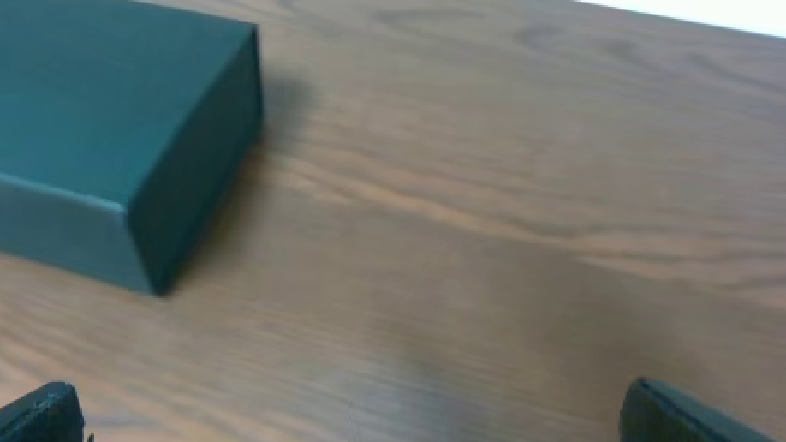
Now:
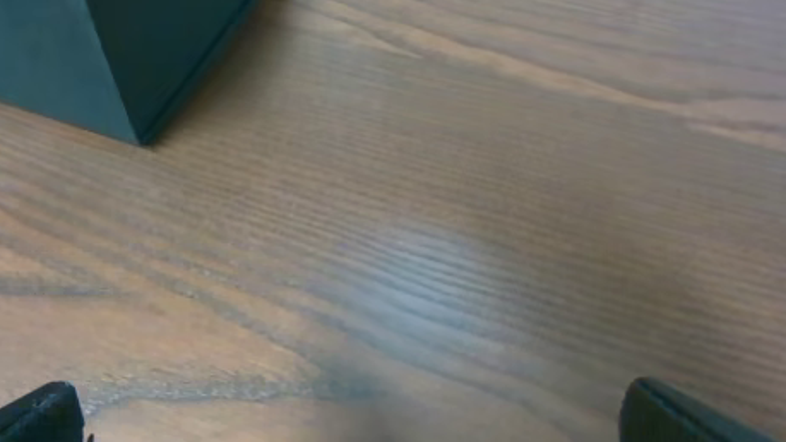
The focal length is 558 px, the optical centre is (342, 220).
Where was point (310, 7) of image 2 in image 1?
[282, 166]
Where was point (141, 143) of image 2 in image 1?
[156, 294]
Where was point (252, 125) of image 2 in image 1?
[240, 275]
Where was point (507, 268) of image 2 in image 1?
[435, 385]
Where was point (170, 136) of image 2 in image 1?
[177, 287]
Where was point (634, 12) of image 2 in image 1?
[536, 159]
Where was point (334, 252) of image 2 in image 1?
[306, 379]
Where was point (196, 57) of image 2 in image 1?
[195, 220]
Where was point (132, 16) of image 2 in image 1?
[152, 215]
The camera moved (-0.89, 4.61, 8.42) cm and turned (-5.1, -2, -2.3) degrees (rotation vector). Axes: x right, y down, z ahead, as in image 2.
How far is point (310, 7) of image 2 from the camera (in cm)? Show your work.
In image 1: (282, 166)
Lens distortion: small
With the camera's turn undone = (282, 166) rotated by (5.1, 2, 2.3) degrees = (304, 114)
Disparity in y = 114 - 7 = 107 px
Pixels from centre = 114 - 220 = -106 px
Depth = (focal length * move down - pixels from centre * move ahead) / disparity = (558 * 4.61 - (-106) * 8.42) / 107 = (2572.38 - (-892.52)) / 107 = 3464.9 / 107 = 32.4 cm
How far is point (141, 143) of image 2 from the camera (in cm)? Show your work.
In image 1: (156, 294)
Lens distortion: small
With the camera's turn undone = (156, 294) rotated by (5.1, 2, 2.3) degrees = (177, 236)
Disparity in y = 236 - 143 = 93 px
Pixels from centre = 236 - 220 = 16 px
Depth = (focal length * move down - pixels from centre * move ahead) / disparity = (558 * 4.61 - 16 * 8.42) / 93 = (2572.38 - 134.72) / 93 = 2437.66 / 93 = 26.2 cm
